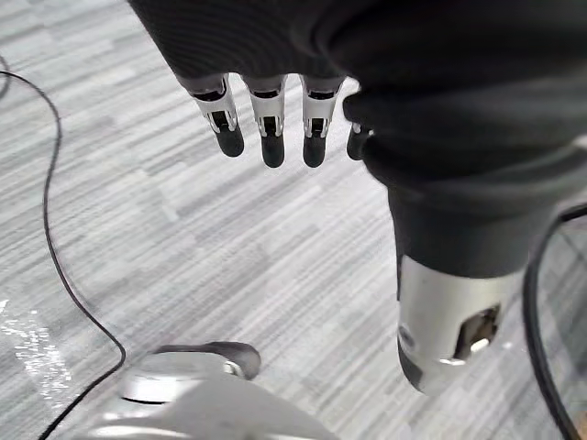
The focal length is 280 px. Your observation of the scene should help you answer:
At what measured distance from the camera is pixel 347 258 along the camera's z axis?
2.014 feet

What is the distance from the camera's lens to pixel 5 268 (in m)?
0.51

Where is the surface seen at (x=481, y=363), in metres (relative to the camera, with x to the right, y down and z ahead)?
(0.376, 0.286, 0.589)

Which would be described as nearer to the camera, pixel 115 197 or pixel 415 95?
pixel 415 95

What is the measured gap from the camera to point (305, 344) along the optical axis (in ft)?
1.79

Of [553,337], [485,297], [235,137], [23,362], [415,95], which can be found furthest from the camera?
[553,337]

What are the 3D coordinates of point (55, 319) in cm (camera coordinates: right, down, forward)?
(-43.8, 16.3, 49.3)

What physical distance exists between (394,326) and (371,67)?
605 millimetres

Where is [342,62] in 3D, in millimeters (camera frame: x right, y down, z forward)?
(9, -36, 61)

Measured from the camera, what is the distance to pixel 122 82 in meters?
0.67

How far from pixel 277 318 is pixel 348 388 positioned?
18.7 centimetres

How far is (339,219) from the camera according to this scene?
0.64 metres

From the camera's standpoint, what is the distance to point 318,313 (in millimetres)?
567

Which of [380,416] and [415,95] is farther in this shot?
[380,416]

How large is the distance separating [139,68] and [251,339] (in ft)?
2.30

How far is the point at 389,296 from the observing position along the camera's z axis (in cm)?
60.2

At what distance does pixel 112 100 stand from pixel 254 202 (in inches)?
16.35

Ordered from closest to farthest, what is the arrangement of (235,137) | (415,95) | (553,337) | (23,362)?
(415,95) < (235,137) < (23,362) < (553,337)

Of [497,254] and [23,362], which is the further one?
[23,362]

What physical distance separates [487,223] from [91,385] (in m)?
0.63

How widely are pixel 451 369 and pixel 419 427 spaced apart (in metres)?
0.57

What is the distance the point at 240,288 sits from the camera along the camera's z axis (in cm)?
56.0

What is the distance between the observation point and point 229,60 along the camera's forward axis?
0.08 metres
